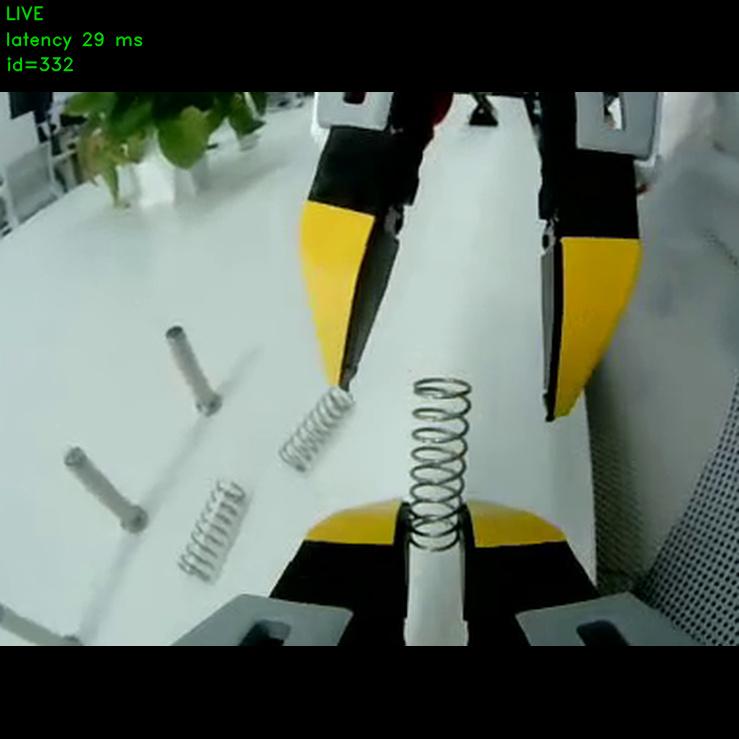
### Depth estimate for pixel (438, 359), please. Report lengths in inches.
10.0 in, roughly.

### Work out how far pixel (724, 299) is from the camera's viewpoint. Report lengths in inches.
Roughly 6.2 in.

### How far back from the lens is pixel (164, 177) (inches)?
Its depth is about 20.7 in.

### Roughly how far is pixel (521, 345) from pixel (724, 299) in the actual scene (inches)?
Close to 5.3 in.

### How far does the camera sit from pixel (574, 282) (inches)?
It's 3.3 in away.

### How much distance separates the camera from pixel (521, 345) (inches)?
Depth: 10.0 in.

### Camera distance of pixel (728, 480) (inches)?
Pixel (728, 480) sits about 5.1 in away.

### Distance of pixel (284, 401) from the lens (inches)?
9.5 in or so.

